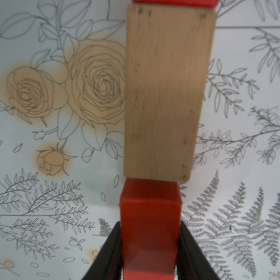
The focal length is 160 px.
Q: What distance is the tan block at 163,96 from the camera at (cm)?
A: About 5.7 cm
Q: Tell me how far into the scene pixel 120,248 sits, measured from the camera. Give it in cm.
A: About 8.1 cm
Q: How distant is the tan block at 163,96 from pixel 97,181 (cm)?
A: About 7.3 cm
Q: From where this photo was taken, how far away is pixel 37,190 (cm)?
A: About 11.2 cm
